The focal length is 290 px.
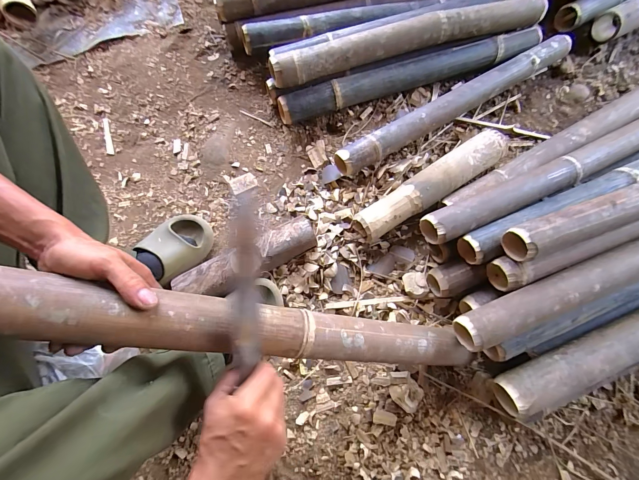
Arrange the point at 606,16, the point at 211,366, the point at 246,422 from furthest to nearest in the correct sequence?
the point at 606,16 → the point at 211,366 → the point at 246,422

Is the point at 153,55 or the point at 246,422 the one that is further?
the point at 153,55

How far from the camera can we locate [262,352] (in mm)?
326

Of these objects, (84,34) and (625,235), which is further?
(84,34)

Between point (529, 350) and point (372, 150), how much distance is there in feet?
1.464

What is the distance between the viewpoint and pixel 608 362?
434 millimetres

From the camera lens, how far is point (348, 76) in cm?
64.2

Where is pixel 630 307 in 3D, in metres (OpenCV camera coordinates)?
(0.547, 0.118, 0.512)

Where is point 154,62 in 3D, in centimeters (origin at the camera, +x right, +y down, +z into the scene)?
(-40.4, -43.3, 71.1)

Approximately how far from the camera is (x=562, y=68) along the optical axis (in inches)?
28.72

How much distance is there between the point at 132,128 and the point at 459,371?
0.861 m

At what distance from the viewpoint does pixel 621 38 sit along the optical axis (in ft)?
2.466

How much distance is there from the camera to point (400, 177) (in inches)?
23.70

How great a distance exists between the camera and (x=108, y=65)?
2.376 feet

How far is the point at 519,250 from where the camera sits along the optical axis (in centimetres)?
45.2

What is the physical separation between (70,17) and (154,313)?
0.922 meters

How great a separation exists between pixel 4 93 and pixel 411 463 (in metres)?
0.782

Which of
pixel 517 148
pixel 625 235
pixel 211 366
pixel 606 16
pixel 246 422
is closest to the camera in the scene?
pixel 246 422

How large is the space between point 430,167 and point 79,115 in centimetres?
81.4

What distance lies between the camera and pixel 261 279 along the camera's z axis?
1.749ft

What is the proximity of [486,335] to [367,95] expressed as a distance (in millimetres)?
545

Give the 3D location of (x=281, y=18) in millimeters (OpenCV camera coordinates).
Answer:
(-90, -519, 682)
